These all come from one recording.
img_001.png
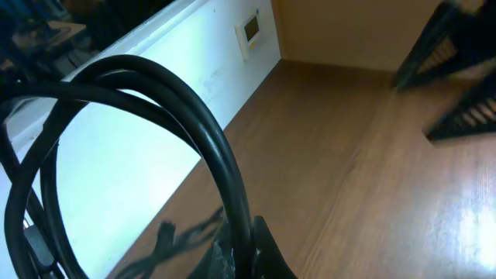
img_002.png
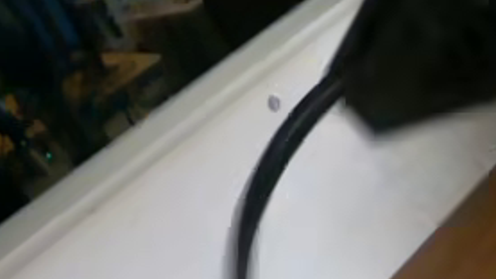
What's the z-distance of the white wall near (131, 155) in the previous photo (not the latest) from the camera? Its depth is about 23.0 inches.
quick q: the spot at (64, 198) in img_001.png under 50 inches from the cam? yes
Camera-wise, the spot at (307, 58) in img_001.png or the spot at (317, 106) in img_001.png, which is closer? The spot at (317, 106) in img_001.png, by the look of it.
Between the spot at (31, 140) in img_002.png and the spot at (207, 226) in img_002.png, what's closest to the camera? That would be the spot at (207, 226) in img_002.png.
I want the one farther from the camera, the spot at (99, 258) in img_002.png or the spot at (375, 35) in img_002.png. The spot at (99, 258) in img_002.png is further.
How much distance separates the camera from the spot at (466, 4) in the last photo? The camera is 3.9 inches from the spot at (466, 4) in the last photo.
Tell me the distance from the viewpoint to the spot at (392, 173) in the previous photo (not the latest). It's roughly 24.2 inches from the lens.
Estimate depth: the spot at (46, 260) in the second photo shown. The spot at (46, 260) in the second photo shown sits about 21.5 inches away.
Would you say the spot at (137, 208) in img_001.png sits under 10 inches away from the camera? no
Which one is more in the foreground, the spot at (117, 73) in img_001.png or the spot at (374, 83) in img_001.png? The spot at (117, 73) in img_001.png is nearer.
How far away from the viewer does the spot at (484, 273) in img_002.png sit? The camera is 30.2 inches from the spot at (484, 273) in img_002.png.
